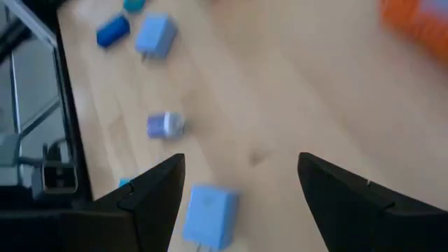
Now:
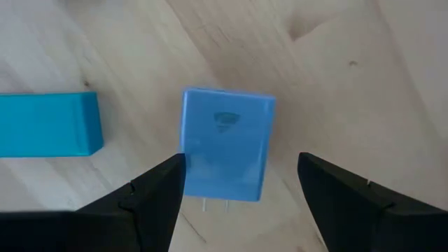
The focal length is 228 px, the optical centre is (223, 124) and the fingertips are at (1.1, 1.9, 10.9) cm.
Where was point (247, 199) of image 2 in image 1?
[215, 246]
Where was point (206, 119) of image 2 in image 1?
[200, 201]
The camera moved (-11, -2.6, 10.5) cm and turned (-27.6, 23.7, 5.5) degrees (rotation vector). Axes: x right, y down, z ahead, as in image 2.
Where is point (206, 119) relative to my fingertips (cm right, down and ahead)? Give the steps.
In image 1: (200, 201)
Lens distortion: small
With the camera's turn undone = (200, 201) rotated by (27.6, -23.7, -5.5) degrees = (99, 96)
Shift in x = 99 - 206 = -107 px
Pixels from centre = 99 - 223 = -124 px
Depth = (focal length * move right - pixels from centre * move ahead) / shift = (228 * (-11) - (-124) * 10.5) / (-107) = (-2508 - (-1302)) / (-107) = -1206 / (-107) = 11.3 cm
Right of the camera = (x - centre x) * depth / focal length = (206 - 223) * 11.3 / 228 = -0.8 cm
Down from the camera = (y - centre y) * depth / focal length = (119 - 124) * 11.3 / 228 = -0.2 cm
From the fingertips = (right, down, depth) - fingertips = (-0.8, -0.2, 11.3) - (1.1, 1.9, 10.9) = (-1.9, -2.1, 0.4) cm
Would the fingertips close on that exact spot? no
